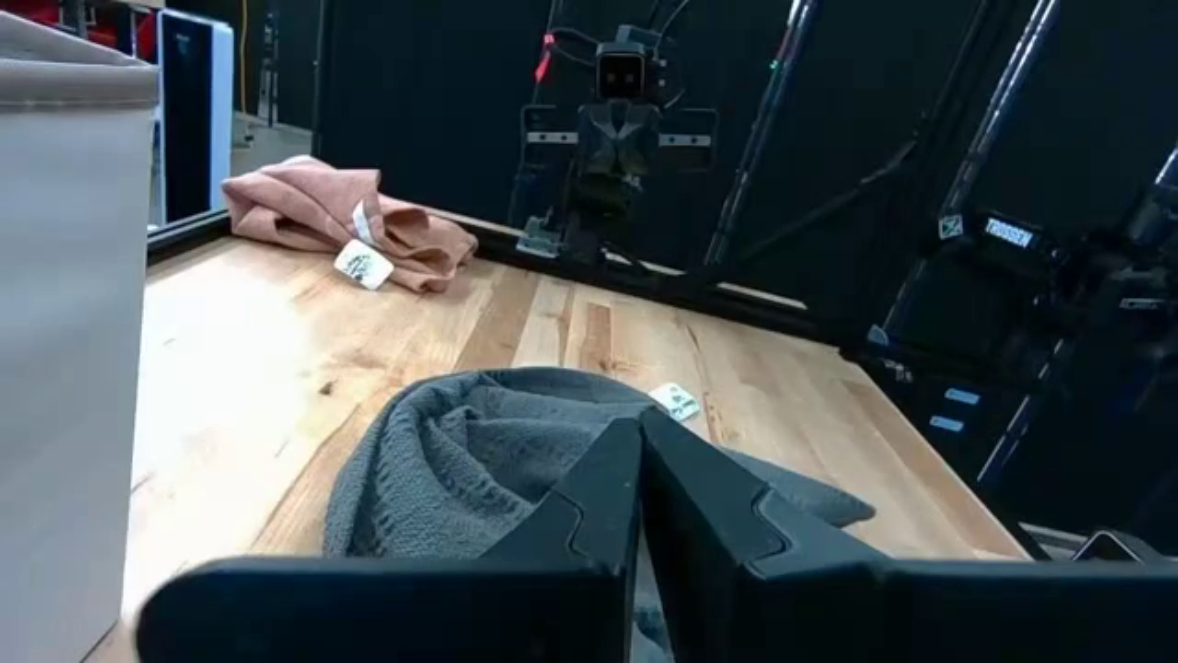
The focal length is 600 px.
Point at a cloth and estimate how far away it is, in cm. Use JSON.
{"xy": [304, 205], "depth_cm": 58.8}
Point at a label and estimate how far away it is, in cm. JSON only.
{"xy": [361, 264], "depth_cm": 57.2}
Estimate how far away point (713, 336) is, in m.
0.682
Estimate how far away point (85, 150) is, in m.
0.135
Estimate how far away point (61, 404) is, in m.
0.154
